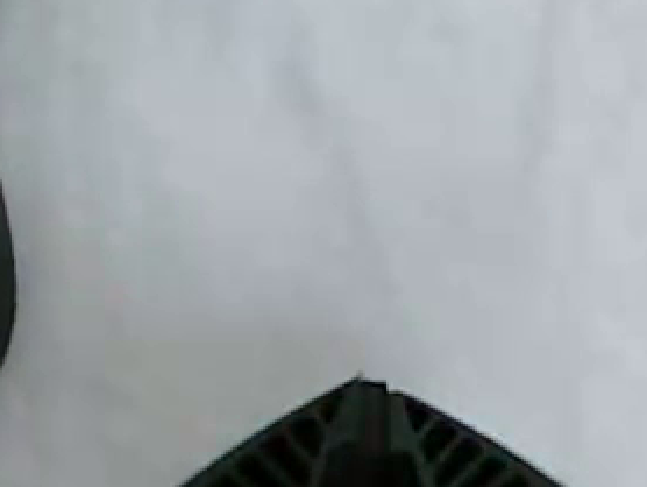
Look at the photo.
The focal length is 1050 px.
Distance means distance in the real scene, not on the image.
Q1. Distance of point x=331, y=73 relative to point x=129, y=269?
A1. About 37 millimetres.

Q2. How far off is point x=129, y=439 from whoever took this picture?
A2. I'd say 142 millimetres.

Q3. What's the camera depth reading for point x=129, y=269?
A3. Estimated at 142 millimetres.

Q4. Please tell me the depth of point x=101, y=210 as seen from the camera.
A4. It's 143 millimetres away.

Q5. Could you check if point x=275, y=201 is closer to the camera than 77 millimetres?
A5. No

